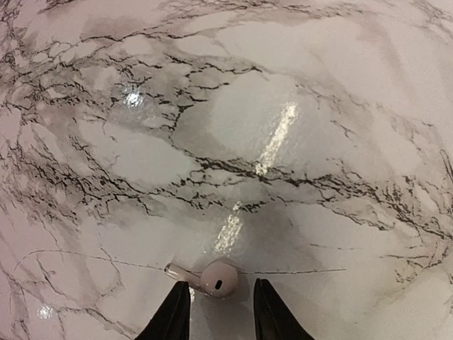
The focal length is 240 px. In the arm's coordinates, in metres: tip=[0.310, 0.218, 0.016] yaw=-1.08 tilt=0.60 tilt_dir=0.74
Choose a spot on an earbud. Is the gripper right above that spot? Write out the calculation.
Earbud: pixel (217, 281)
Where the gripper would land: (224, 289)
Error right in the picture ~ -0.003 m
Error up in the picture ~ 0.004 m
Picture right, in the arm's axes = (cos(yaw), sin(yaw)) = (cos(-1.08), sin(-1.08)) = (0.471, -0.882)
Picture up, in the arm's axes = (-sin(yaw), cos(yaw)) = (0.882, 0.471)
Move = error right * picture right + error up * picture up = -0.003 * (0.471, -0.882) + 0.004 * (0.882, 0.471) = (0.002, 0.005) m
Goal = tip + move = (0.310, 0.218) + (0.002, 0.005) = (0.312, 0.223) m
Length of the move = sqrt(0.002**2 + 0.005**2) = 0.005 m
Lined up (within 0.02 m)? 0.005 < 0.02, so yes
